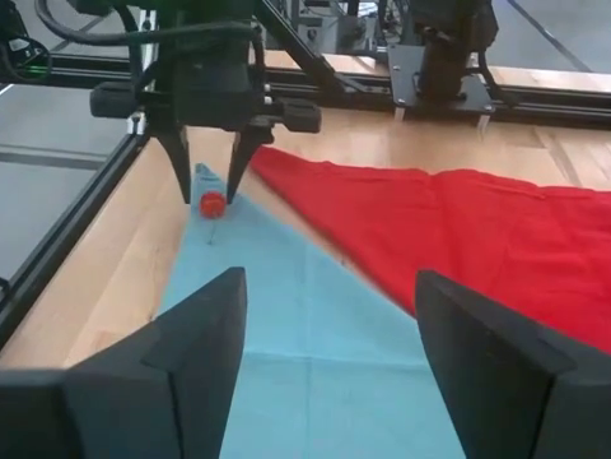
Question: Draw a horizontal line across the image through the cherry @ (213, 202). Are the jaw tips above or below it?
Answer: Below

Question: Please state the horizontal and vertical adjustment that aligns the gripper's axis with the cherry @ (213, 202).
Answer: 8.1 centimetres left / 5.5 centimetres down

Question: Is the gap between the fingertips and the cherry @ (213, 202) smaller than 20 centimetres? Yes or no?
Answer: No

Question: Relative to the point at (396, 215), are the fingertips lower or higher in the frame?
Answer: Lower

